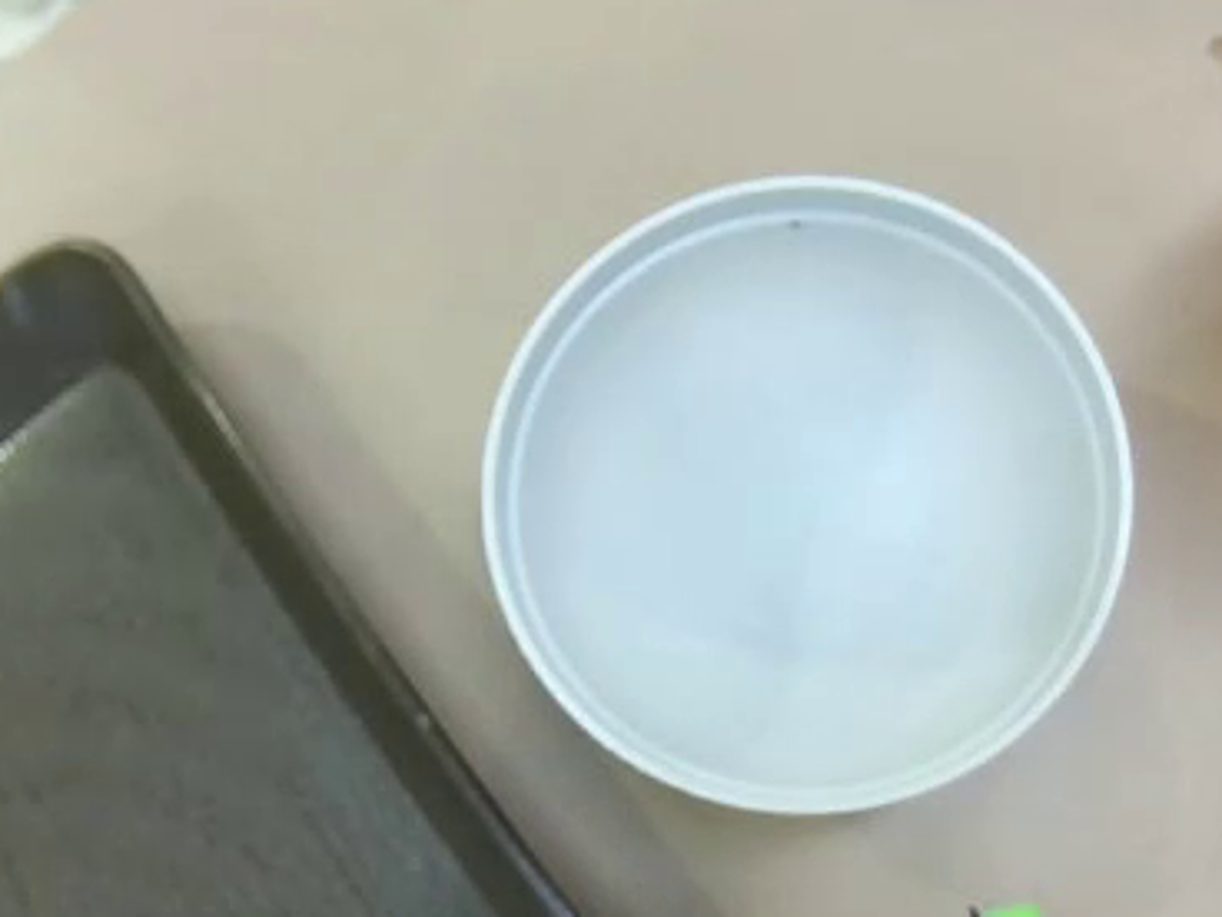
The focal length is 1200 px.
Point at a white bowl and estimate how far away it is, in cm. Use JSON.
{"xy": [811, 483], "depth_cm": 24.2}
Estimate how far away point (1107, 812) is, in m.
0.236
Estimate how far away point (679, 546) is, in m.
0.240
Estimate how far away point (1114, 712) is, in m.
0.240
